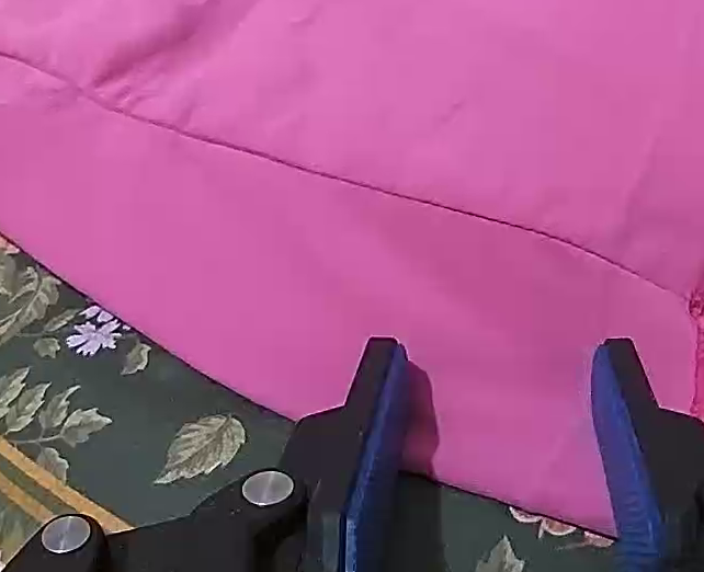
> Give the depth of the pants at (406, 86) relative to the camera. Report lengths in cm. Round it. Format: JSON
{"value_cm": 16}
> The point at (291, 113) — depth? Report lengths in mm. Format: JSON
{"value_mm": 169}
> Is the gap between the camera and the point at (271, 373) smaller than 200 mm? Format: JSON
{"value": true}
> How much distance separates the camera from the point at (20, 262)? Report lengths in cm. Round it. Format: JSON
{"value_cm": 17}
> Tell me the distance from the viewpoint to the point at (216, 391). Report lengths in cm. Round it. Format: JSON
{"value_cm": 13}
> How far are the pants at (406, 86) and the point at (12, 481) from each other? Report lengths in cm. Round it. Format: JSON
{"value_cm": 13}
